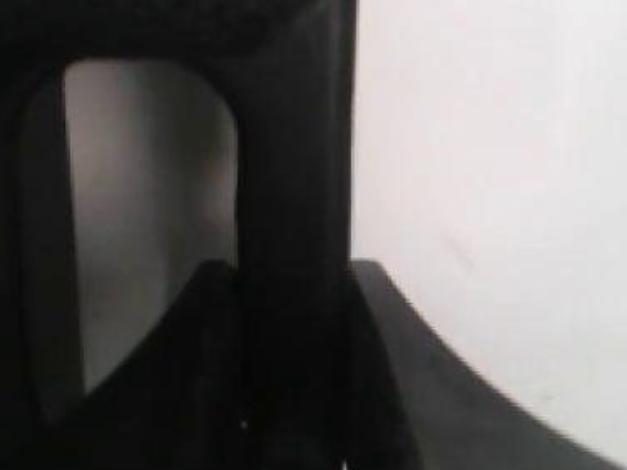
[request] At what distance from the camera does the spot at (293, 96) appear? Answer in a sentence.
[reply] The spot at (293, 96) sits 0.089m from the camera.
[request] Looking at this photo, what's the depth of the spot at (624, 106)? Answer in a sentence.
[reply] The range from the camera to the spot at (624, 106) is 0.149m.
[request] Estimate the camera's range to the spot at (96, 229). Answer in a sentence.
[reply] The camera is separated from the spot at (96, 229) by 0.145m.
[request] The spot at (547, 136) is how far from the camera? Answer in a sentence.
[reply] Along the camera's viewing axis, the spot at (547, 136) is 0.150m out.
[request] Depth check: is the spot at (117, 422) in front of the spot at (565, 417) from the camera's point of view?
[reply] yes
